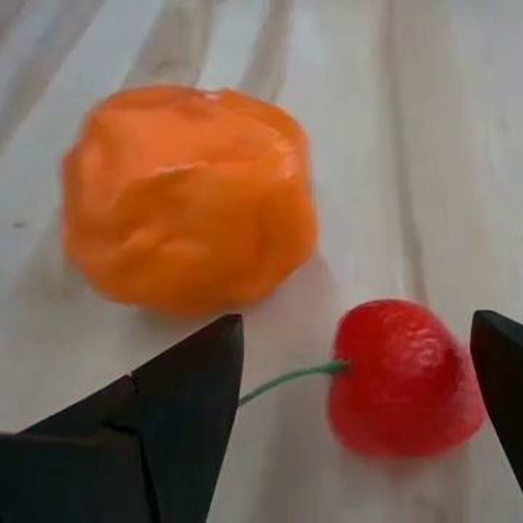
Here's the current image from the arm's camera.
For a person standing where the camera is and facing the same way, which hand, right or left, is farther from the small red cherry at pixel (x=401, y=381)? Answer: left
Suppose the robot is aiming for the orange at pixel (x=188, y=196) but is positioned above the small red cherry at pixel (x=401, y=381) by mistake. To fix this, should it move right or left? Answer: left
